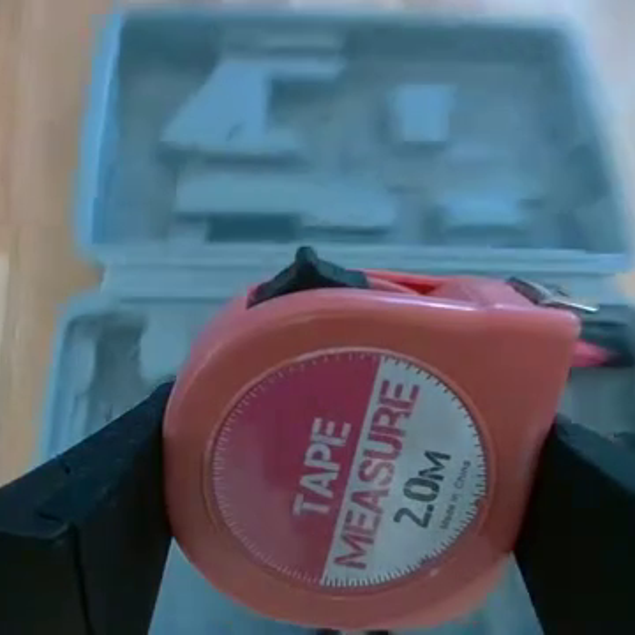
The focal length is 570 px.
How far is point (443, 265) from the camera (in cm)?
20.2
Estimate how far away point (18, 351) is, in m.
0.202
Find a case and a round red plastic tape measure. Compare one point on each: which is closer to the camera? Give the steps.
Case: at (380, 138), depth ≈ 23.3 cm
Round red plastic tape measure: at (350, 457), depth ≈ 8.5 cm
Depths: 8.5 < 23.3
Answer: round red plastic tape measure
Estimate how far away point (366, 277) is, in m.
0.092
